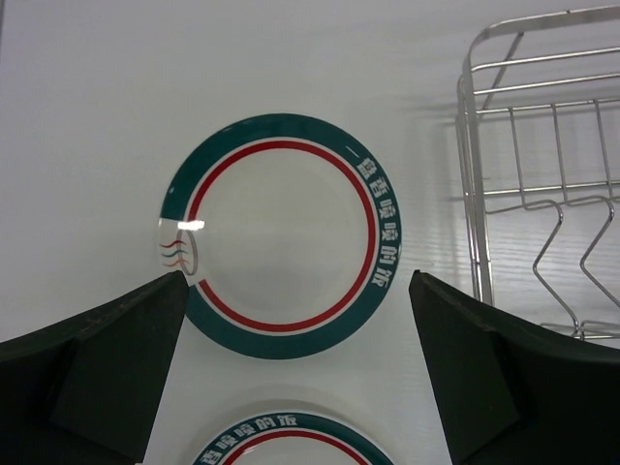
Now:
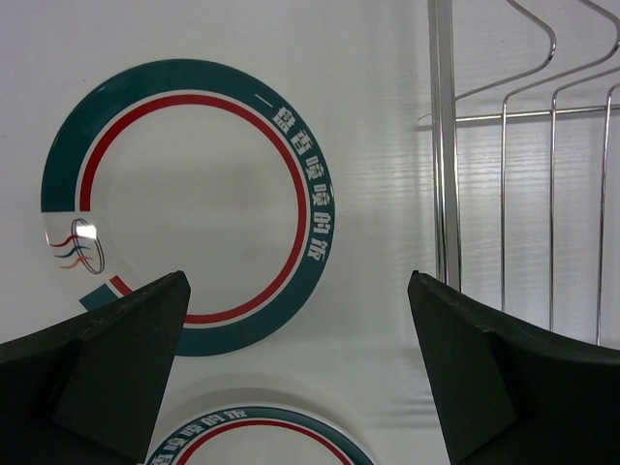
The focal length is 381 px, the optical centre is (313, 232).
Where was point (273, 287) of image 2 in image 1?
[338, 306]
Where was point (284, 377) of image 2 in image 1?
[334, 393]
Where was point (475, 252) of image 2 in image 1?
[519, 299]
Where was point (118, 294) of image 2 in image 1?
[203, 296]
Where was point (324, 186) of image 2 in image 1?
[393, 224]
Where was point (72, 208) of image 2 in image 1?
[181, 218]
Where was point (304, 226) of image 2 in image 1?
[372, 256]
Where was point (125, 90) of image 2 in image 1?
[245, 132]
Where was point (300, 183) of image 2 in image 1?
[373, 220]
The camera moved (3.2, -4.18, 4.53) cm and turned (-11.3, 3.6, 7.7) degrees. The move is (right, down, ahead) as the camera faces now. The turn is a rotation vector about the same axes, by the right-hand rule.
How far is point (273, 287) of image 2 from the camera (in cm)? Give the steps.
Same point in image 1: (338, 306)
Lens distortion: small
With the camera's turn undone = (338, 306) rotated by (11.3, -3.6, -7.7) degrees = (318, 228)
Parallax in y = 228 - 287 = -59 px
Pixels from centre = 228 - 232 = -4 px
Depth = (focal length · move down - pixels from centre · move ahead) / parallax = (381 · (-4.18) - (-4) · 4.53) / (-59) = (-1592.58 - (-18.12)) / (-59) = -1574.46 / (-59) = 26.7 cm
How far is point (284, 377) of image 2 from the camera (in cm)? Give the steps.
Same point in image 1: (334, 393)
Lens distortion: small
With the camera's turn undone = (334, 393) rotated by (11.3, -3.6, -7.7) degrees = (325, 308)
Parallax in y = 308 - 377 = -69 px
Pixels from centre = 308 - 232 = 76 px
Depth = (focal length · move down - pixels from centre · move ahead) / parallax = (381 · (-4.18) - 76 · 4.53) / (-69) = (-1592.58 - 344.28) / (-69) = -1936.86 / (-69) = 28.1 cm
